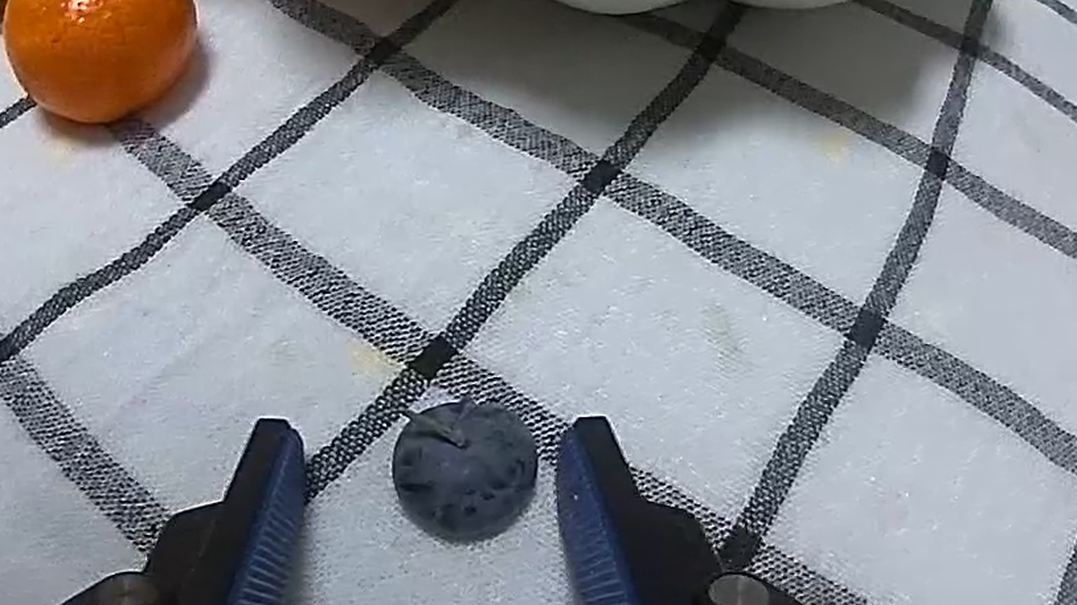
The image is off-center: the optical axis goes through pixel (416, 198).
Input: pos of the dark blue berry relative to cam, x right, y down, z forward, in centimetres
Output: (0.5, 3.8, 11.5)
